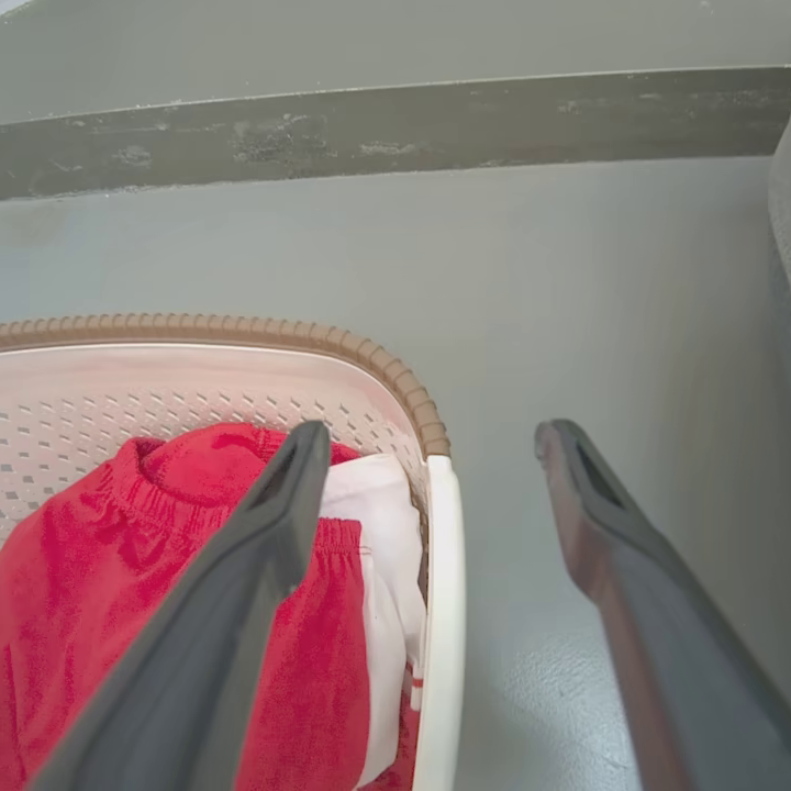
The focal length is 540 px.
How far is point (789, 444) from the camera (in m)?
0.30
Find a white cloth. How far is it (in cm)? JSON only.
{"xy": [365, 487], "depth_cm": 26.3}
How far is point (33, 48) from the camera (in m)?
0.51
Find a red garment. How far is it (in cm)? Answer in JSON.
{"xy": [96, 556], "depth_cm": 24.6}
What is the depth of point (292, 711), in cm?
20.2
